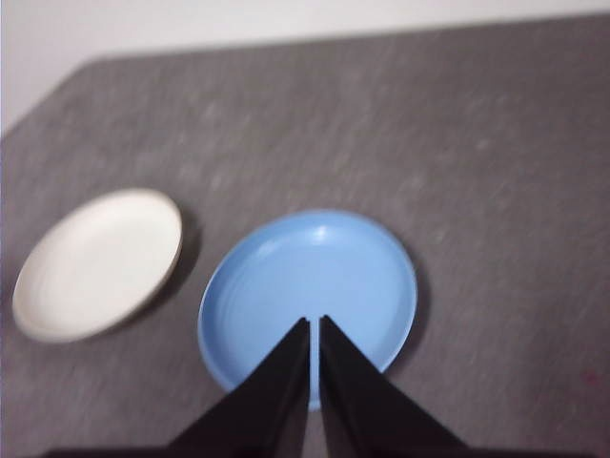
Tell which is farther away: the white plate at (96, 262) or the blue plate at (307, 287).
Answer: The white plate.
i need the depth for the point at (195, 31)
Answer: About 80.6cm.
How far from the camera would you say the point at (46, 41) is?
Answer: About 93.3cm.
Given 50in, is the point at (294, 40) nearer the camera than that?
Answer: Yep.
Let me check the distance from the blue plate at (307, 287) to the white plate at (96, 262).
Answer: About 26.5cm.
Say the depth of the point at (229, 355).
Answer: About 38.2cm.
